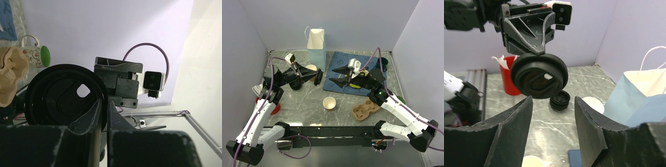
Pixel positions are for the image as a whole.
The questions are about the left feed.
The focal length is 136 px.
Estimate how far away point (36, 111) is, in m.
0.151
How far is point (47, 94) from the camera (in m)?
0.156
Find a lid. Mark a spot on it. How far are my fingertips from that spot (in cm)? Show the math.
Where the fingertips would meet: pixel (105, 100), depth: about 14.9 cm
Lid: pixel (66, 101), depth: about 15.9 cm
Forward = object depth - fingertip depth = 15.9 - 14.9 = 1.0 cm
Right of the fingertips: about -4.6 cm
Down from the fingertips: about 0.2 cm
Straight-line distance = sqrt(forward^2 + right^2 + down^2) = sqrt(1.0^2 + (-4.6)^2 + 0.2^2) = 4.7 cm
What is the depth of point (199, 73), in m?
0.866
